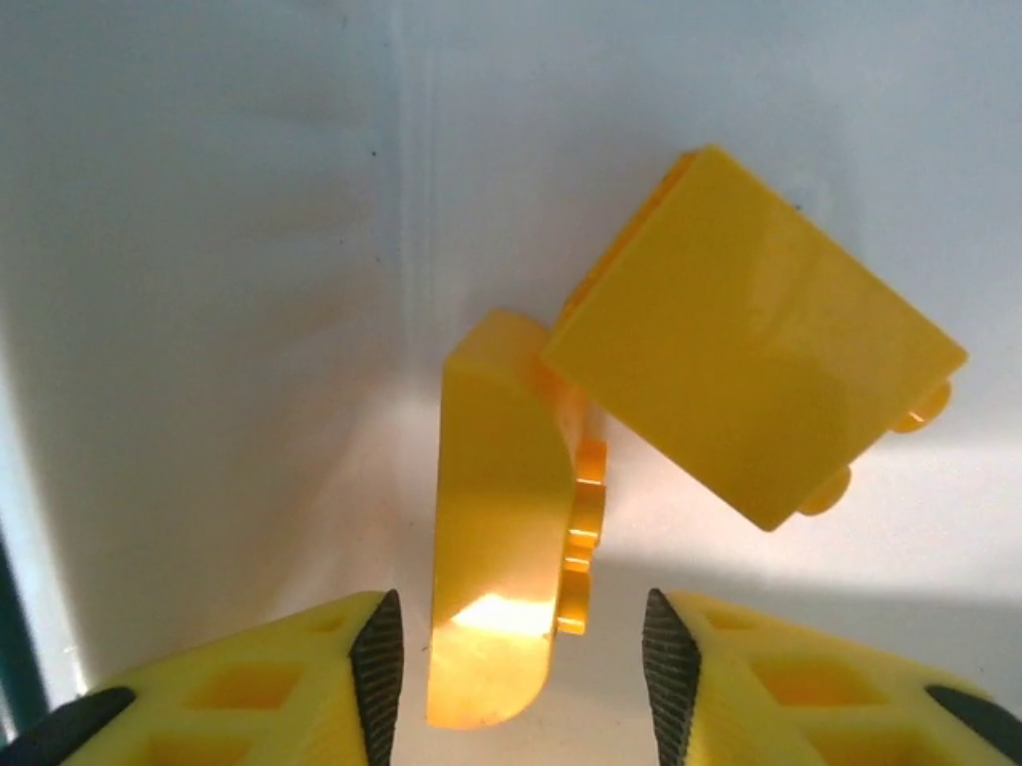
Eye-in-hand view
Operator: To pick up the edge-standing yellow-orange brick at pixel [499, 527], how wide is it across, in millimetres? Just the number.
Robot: 23
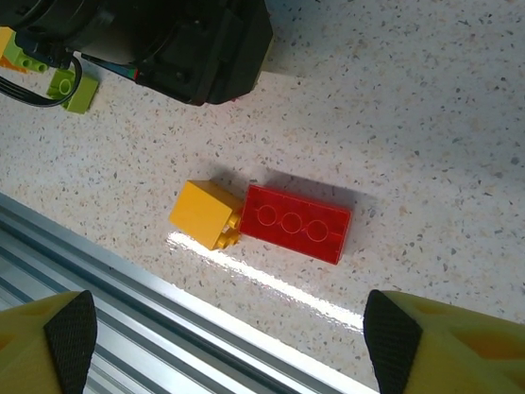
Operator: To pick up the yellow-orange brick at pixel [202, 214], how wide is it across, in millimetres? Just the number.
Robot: 47
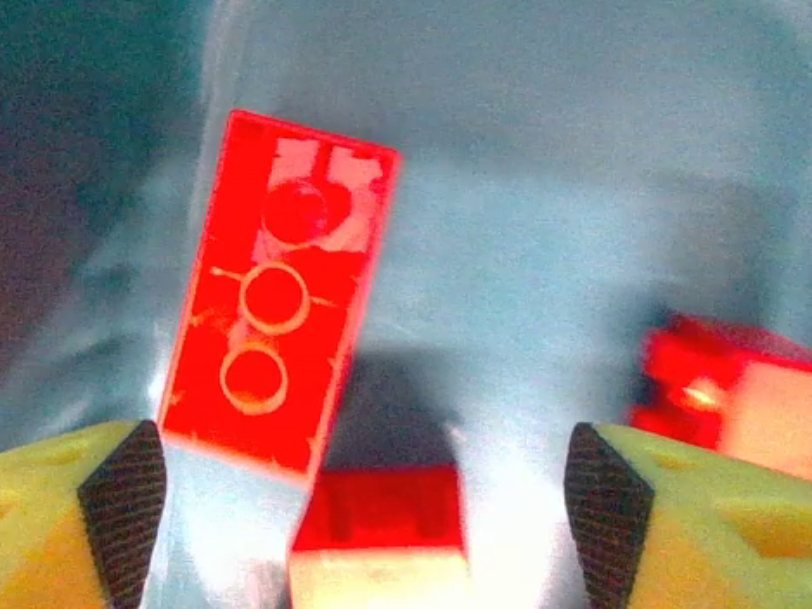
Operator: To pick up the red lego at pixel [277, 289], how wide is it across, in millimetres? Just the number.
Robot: 32
